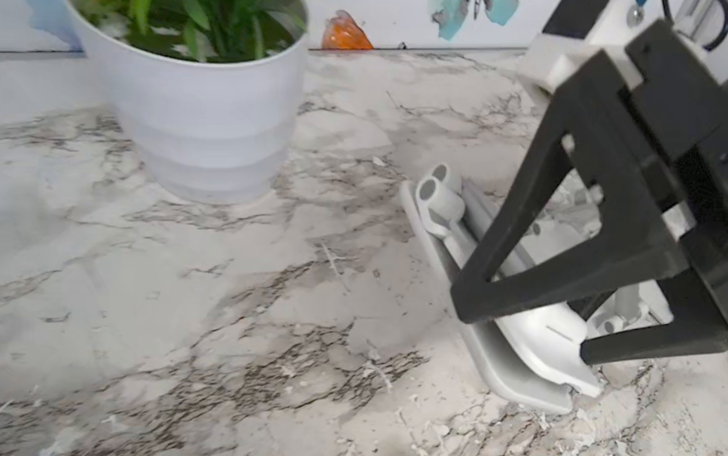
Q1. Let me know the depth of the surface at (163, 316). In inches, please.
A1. About 13.6 inches.

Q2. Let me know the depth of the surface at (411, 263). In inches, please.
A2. About 15.7 inches.

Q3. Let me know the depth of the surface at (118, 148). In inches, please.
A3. About 17.1 inches.

